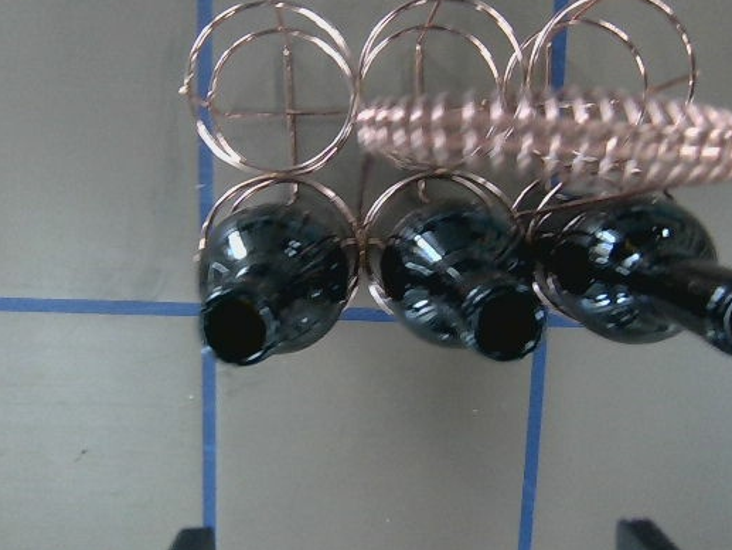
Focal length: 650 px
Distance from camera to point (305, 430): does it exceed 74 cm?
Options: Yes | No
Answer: No
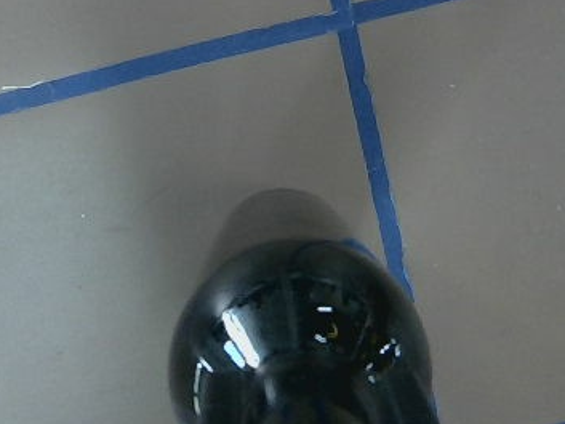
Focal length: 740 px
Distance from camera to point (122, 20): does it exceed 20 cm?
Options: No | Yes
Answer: Yes
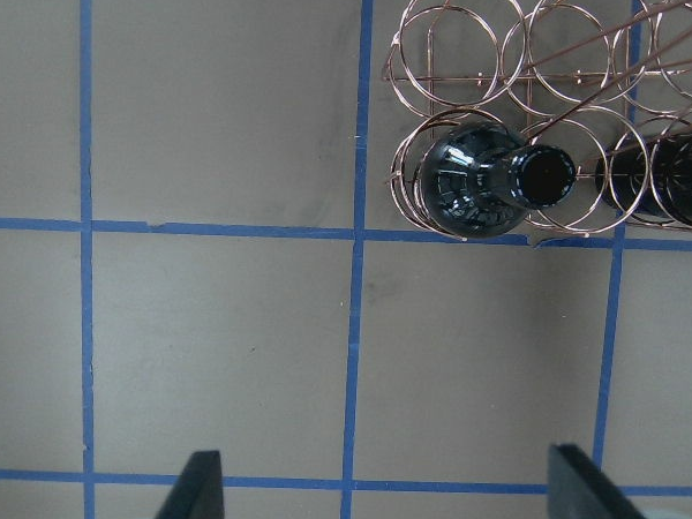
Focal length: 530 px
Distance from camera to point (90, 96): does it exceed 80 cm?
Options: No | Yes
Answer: No
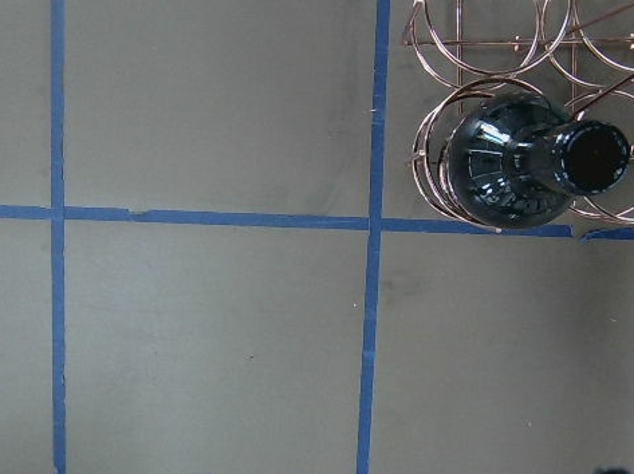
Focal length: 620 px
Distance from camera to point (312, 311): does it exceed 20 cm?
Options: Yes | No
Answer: Yes
